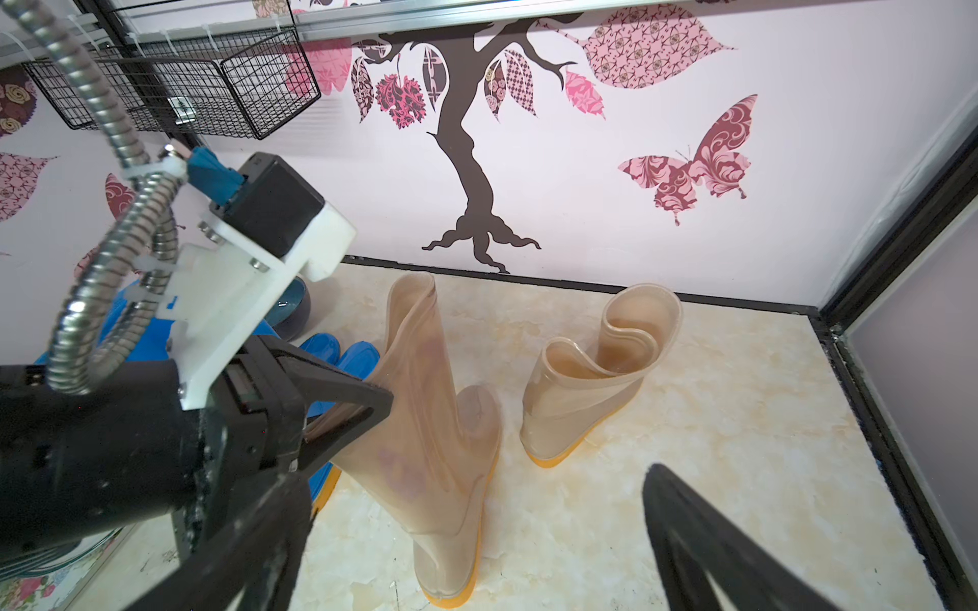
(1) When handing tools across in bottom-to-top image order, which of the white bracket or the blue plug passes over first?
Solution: The white bracket.
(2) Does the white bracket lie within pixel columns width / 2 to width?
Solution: No.
